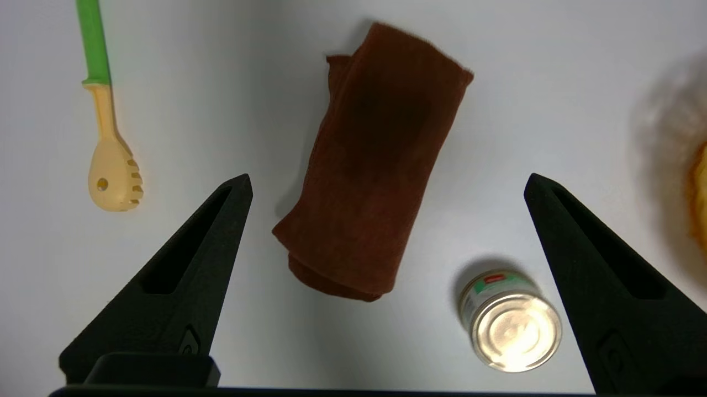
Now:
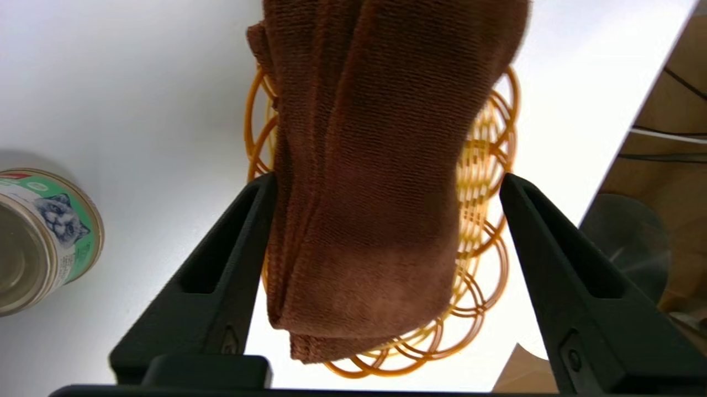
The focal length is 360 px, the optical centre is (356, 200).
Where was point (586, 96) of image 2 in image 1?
out of view
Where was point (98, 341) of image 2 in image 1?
[549, 382]
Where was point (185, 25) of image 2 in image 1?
[586, 148]
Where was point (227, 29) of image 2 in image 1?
[615, 141]
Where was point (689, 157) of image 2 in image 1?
out of view
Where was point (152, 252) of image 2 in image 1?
hidden
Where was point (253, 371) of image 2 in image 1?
on the gripper
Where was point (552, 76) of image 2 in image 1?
out of view
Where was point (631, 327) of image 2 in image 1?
on the gripper
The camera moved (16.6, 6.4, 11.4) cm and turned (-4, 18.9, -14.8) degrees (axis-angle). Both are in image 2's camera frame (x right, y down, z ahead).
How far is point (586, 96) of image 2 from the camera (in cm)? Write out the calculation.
In image 1: out of view, so can't triangulate
Estimated depth ≈ 22.5 cm
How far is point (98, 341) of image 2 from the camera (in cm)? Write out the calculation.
In image 1: (549, 382)
Lens distortion: small
With the camera's turn undone = (549, 382) rotated by (4, -18.9, 14.8) degrees = (371, 361)
Disparity in x = 371 - 98 = 273 px
Pixels from centre = 371 - 356 = 15 px
Depth = (focal length * move right - pixels from centre * move ahead) / disparity = (360 * 16.6 - 15 * 11.4) / 273 = (5976 - 171) / 273 = 5805 / 273 = 21.3 cm
